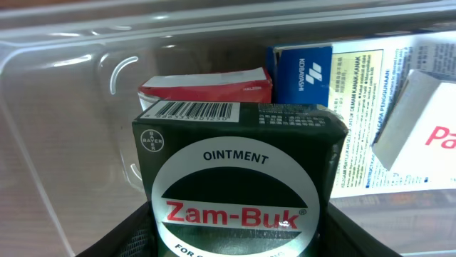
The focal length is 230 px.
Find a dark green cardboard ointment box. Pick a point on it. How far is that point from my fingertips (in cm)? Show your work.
Where the fingertips would meet: pixel (227, 211), depth ≈ 9.5 cm
Dark green cardboard ointment box: pixel (239, 159), depth ≈ 6.6 cm
Forward = object depth - fingertip depth = 6.6 - 9.5 = -2.9 cm
Right of the fingertips ≈ 0.4 cm
Down from the fingertips ≈ -2.5 cm
Straight-line distance = √(forward² + right² + down²) = √((-2.9)² + 0.4² + (-2.5)²) = 3.8 cm
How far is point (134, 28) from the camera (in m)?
0.143
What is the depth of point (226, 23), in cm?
14.2
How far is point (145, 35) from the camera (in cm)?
14.4
